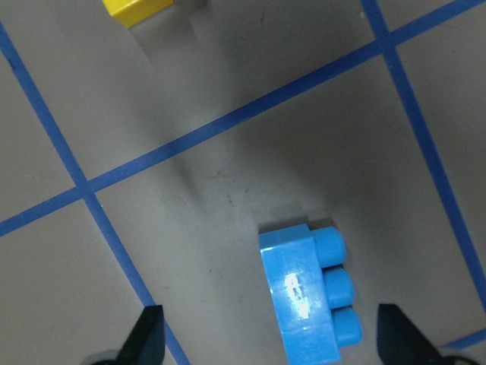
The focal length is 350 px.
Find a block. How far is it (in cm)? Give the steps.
Position in the image: (320, 323)
Edge pixels: (273, 303), (352, 285)
Apparent size = sqrt((352 - 273)**2 + (303 - 285)**2) = 81 px
True size ~ 5.5 cm
Depth = focal length * true size / apparent size = 350 * 5.5 / 81 = 23.8 cm
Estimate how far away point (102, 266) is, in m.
0.270
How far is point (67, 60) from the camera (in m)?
0.242
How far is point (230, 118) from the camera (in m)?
0.247
